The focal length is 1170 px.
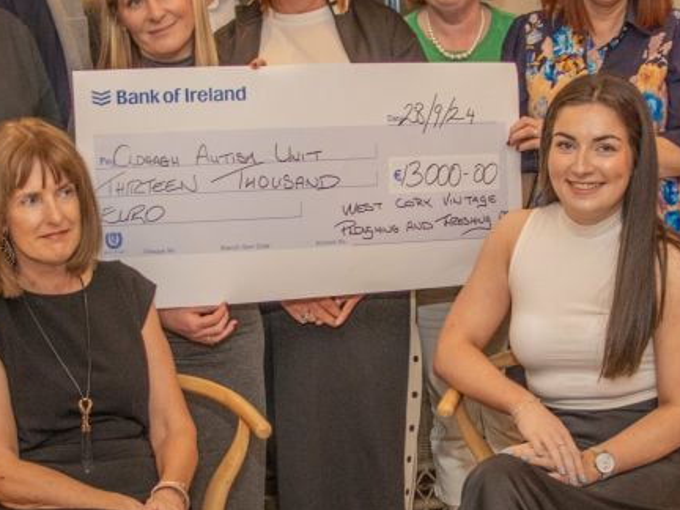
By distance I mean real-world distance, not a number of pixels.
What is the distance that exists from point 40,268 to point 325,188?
2.37 feet

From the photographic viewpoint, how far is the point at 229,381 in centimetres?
269

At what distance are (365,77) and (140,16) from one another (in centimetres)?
53

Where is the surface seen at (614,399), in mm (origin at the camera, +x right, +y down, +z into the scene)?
(553, 290, 2396)

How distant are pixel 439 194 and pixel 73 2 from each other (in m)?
1.03

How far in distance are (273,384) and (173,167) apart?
0.64 meters

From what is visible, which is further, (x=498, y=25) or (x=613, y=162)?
(x=498, y=25)

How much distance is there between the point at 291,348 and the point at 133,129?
0.66 metres

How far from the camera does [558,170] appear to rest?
2367mm

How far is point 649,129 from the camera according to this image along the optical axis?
2334 mm

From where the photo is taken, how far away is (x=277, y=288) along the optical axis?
266cm

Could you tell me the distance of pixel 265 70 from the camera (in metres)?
2.60

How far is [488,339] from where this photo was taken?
2555mm

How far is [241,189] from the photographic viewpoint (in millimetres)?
2626

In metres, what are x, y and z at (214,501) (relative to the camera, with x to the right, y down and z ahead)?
(-0.25, 0.49, 2.34)

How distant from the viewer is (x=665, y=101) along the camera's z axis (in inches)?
108

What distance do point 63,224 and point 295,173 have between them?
0.65 meters

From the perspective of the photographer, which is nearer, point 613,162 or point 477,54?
point 613,162

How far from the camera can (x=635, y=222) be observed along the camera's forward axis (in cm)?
234

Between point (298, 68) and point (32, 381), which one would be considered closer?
point (32, 381)

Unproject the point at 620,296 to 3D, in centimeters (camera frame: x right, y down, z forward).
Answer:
(55, 8, 232)
